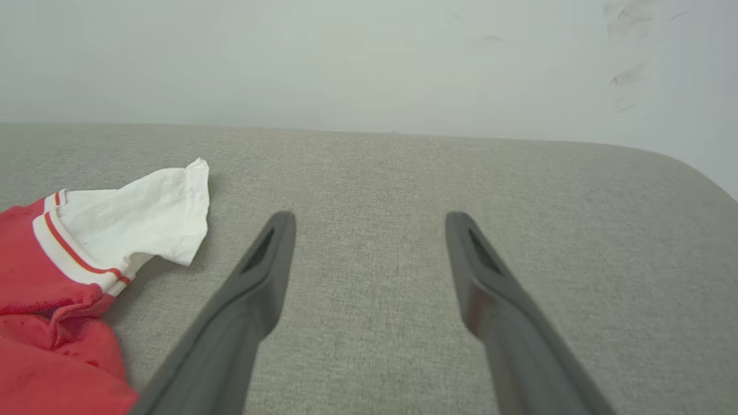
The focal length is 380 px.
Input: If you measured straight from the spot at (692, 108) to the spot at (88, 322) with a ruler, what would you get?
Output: 78.5 cm.
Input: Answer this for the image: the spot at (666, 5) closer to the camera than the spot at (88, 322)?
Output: No.
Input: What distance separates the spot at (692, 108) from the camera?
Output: 57.1 cm.
